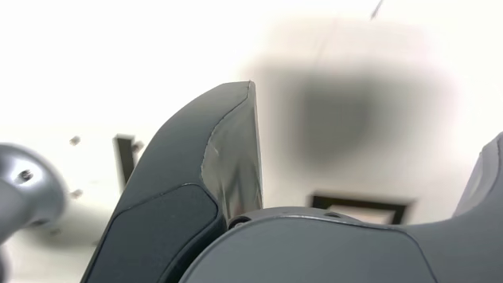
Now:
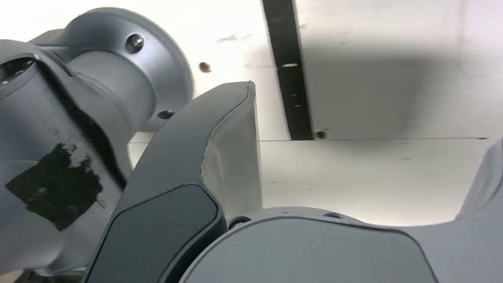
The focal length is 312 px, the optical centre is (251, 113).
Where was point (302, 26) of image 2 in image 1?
hidden
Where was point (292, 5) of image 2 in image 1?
hidden
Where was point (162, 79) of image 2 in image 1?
[46, 197]
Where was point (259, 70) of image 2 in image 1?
[117, 201]
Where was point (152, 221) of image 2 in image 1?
on the gripper
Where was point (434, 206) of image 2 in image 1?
out of view
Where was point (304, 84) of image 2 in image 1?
hidden
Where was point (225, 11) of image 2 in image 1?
[98, 165]
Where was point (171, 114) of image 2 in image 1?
[48, 220]
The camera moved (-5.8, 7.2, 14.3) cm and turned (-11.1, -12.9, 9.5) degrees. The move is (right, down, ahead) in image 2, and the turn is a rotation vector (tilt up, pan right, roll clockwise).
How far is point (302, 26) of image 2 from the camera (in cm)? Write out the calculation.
Same point in image 1: hidden, so can't triangulate
Depth ≈ 19.5 cm
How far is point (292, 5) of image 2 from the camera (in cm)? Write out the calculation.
Same point in image 1: hidden, so can't triangulate
Depth ≈ 18.8 cm
